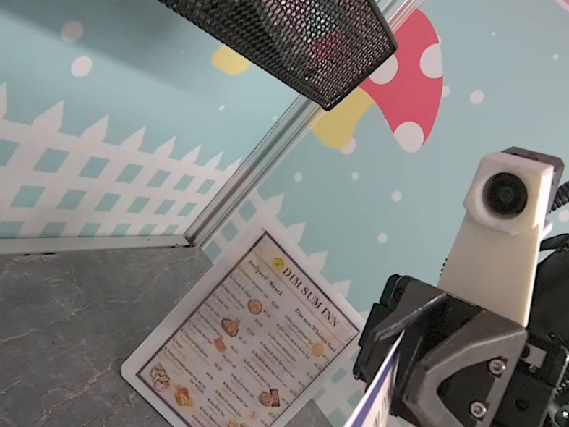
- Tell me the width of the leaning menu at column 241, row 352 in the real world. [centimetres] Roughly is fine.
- 21cm
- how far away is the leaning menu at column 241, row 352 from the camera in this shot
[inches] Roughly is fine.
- 20in
